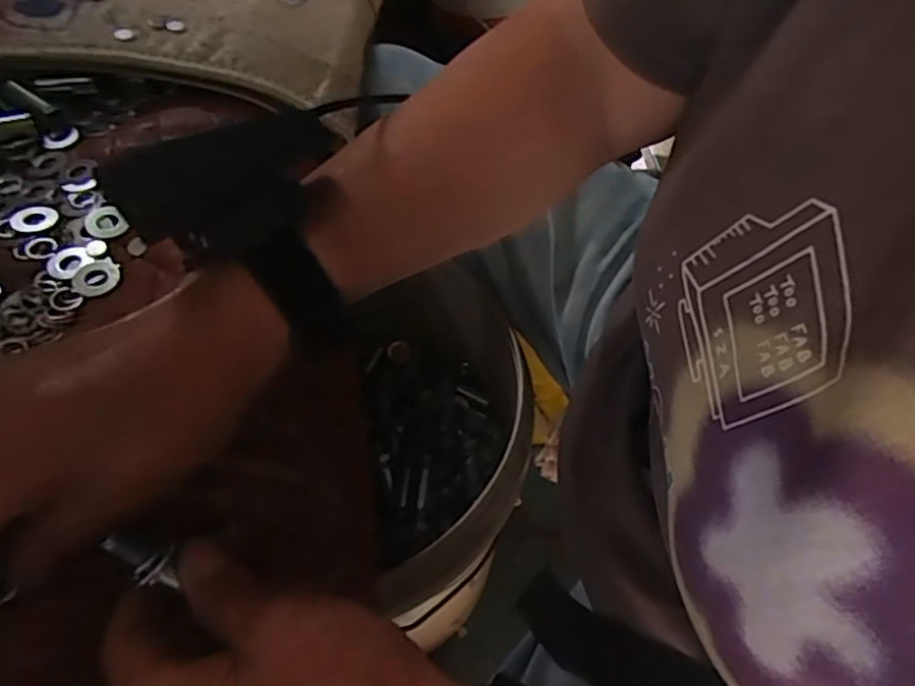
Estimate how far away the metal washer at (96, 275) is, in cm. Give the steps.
Edges: (71, 279), (121, 278)
Real size ≈ 2.5 cm
Size in pixels = √((121 - 71)² + (279 - 278)²) = 50 px
Focal length ≈ 660 px
Distance = focal length · real size / size in pixels = 660 · 2.5 / 50 = 33.0 cm
